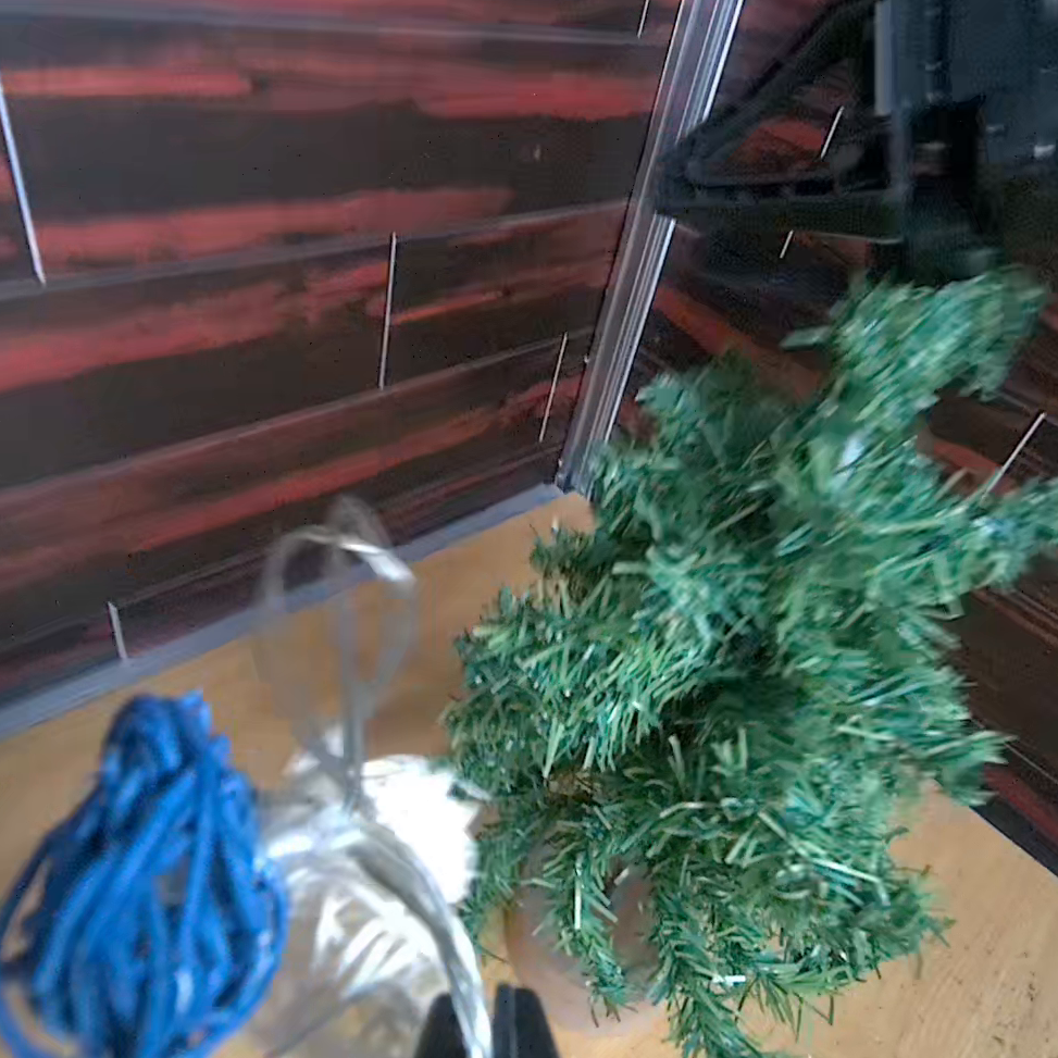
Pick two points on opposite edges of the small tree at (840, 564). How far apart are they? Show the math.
Physical size ≈ 28.8 cm
Edge pixels: (583, 970), (1022, 279)
Size in pixels = √((1022 - 583)² + (970 - 279)²) = 819 px
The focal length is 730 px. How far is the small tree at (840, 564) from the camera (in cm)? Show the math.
Depth = focal length × physical size / size in pixels = 730 × 28.8 / 819 = 25.7 cm
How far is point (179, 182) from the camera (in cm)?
38.5
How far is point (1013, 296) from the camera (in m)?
0.220
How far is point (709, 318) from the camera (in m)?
0.665
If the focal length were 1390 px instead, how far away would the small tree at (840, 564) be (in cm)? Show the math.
Depth = focal length × physical size / size in pixels = 1390 × 28.8 / 819 = 48.9 cm
